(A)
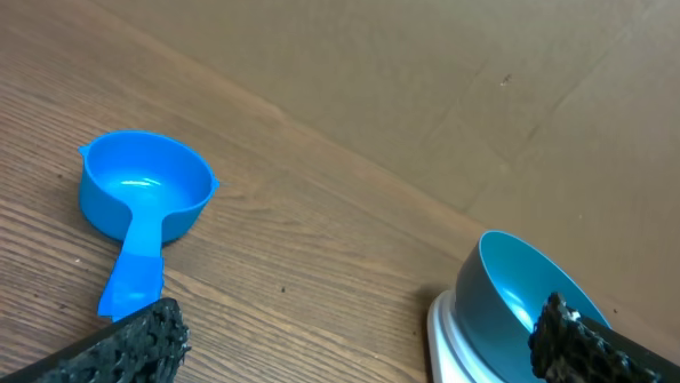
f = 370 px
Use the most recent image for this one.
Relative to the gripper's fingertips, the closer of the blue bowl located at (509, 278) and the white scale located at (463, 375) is the white scale.
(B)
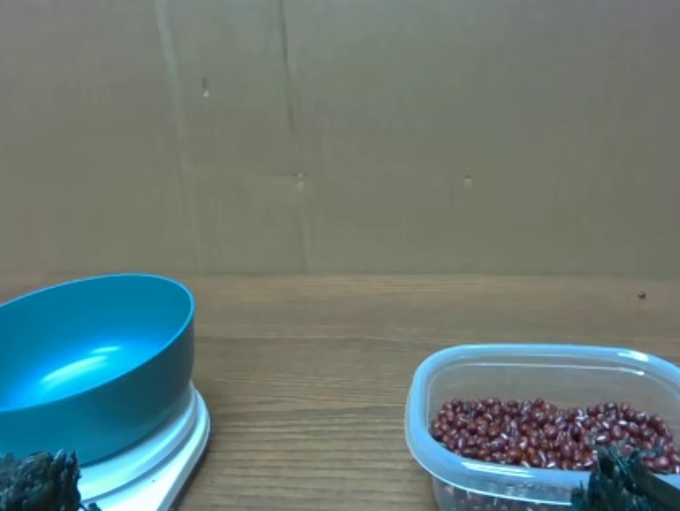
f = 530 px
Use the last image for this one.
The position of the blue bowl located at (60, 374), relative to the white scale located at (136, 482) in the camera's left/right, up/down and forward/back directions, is 3.5 in left, 2.1 in up and 3.1 in forward.
